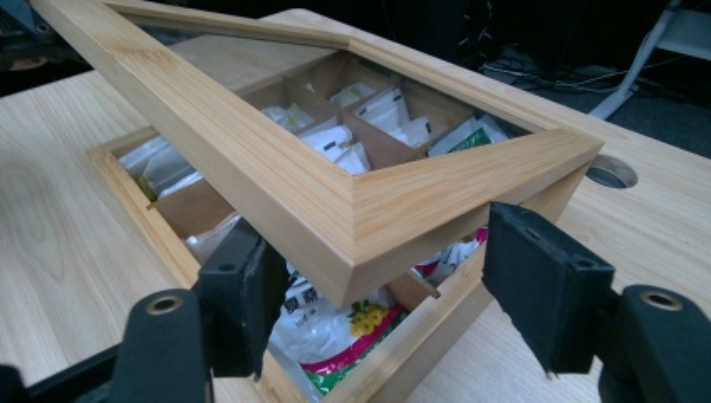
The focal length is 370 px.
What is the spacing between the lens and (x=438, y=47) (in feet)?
5.207

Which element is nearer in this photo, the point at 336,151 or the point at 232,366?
the point at 232,366

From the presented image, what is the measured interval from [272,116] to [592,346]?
25.0cm

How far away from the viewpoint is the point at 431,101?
0.286m

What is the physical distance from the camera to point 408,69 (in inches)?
11.73

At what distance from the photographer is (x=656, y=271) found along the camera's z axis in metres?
0.256

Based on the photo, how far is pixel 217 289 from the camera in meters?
0.065

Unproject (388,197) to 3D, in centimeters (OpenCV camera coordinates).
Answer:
(0.8, -0.1, 9.0)

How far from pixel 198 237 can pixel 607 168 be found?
0.352 meters

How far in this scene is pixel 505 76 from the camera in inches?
71.61

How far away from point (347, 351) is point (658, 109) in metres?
2.057

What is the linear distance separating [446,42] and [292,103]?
147.1cm

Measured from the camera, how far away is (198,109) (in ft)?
0.342

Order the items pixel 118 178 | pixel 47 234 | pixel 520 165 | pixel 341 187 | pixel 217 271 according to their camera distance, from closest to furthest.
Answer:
pixel 217 271 → pixel 341 187 → pixel 520 165 → pixel 118 178 → pixel 47 234

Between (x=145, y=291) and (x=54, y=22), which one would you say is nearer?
(x=54, y=22)

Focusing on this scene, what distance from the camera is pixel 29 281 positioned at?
0.818 feet

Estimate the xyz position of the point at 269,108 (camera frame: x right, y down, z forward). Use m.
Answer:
(-0.067, -0.072, 0.284)

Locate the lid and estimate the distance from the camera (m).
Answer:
[277, 177], 0.085 m
